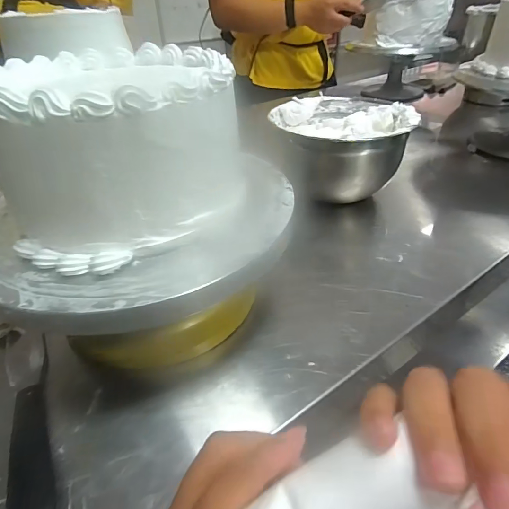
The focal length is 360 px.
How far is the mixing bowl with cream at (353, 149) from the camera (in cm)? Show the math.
Edge pixels: (267, 118), (420, 118)
True size ≈ 24.1 cm
Apparent size = 420 - 267 = 153 px
Depth = focal length × true size / apparent size = 360 × 24.1 / 153 = 56.7 cm
